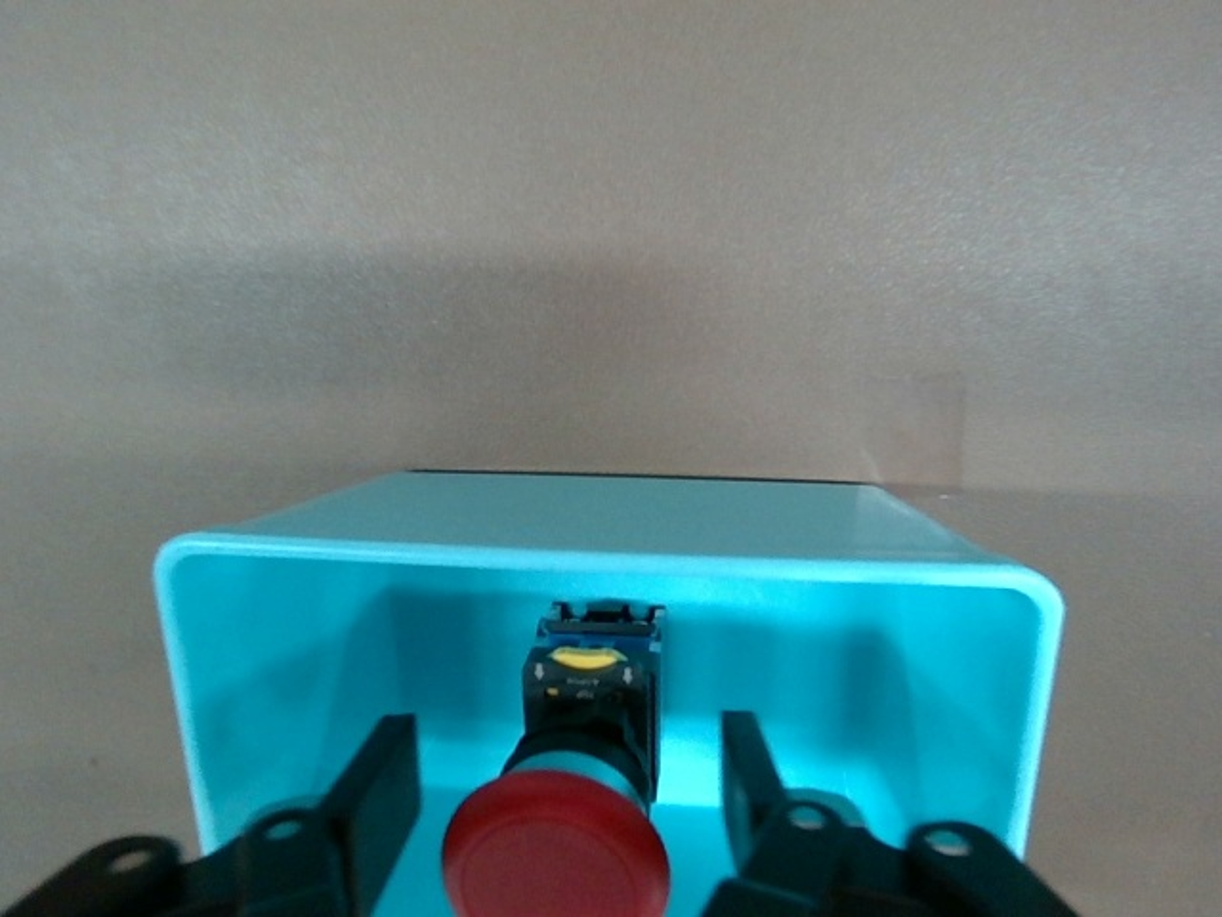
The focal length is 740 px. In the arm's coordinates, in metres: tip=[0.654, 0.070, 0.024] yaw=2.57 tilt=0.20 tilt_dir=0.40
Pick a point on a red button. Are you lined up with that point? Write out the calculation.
Red button: at (558, 868)
Going straight down, the gripper lands at: (593, 666)
Error right in the picture ~ 0.006 m (measured parallel to the ground, though from here the point appears left of the landing spot)
Error up in the picture ~ 0.012 m (measured parallel to the ground, though from here the point appears below the landing spot)
Picture right, in the arm's axes = (cos(yaw), sin(yaw)) = (cos(2.57), sin(2.57)) = (-0.841, 0.541)
Picture up, in the arm's axes = (-sin(yaw), cos(yaw)) = (-0.541, -0.841)
Move = error right * picture right + error up * picture up = 0.006 * (-0.841, 0.541) + 0.012 * (-0.541, -0.841) = (-0.012, -0.007) m
New position = tip + move = (0.654, 0.070) + (-0.012, -0.007) = (0.642, 0.063) m
Distance to move = sqrt((-0.012)**2 + (-0.007)**2) = 0.014 m
Lined up (within 0.02 m)? 0.014 < 0.02, so yes
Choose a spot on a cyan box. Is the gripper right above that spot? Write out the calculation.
Cyan box: at (573, 556)
Going straight down, the gripper lands at: (593, 666)
Error right in the picture ~ 0.008 m (measured parallel to the ground, though from here the point appears left of the landing spot)
Error up in the picture ~ 0.059 m
Picture right, in the arm's axes = (cos(yaw), sin(yaw)) = (cos(2.57), sin(2.57)) = (-0.841, 0.541)
Picture up, in the arm's axes = (-sin(yaw), cos(yaw)) = (-0.541, -0.841)
Move = error right * picture right + error up * picture up = 0.008 * (-0.841, 0.541) + 0.059 * (-0.541, -0.841) = (-0.039, -0.045) m
New position = tip + move = (0.654, 0.070) + (-0.039, -0.045) = (0.615, 0.025) m
Distance to move = sqrt((-0.039)**2 + (-0.045)**2) = 0.060 m
Lined up (within 0.02 m)? 0.060 >= 0.02, so no
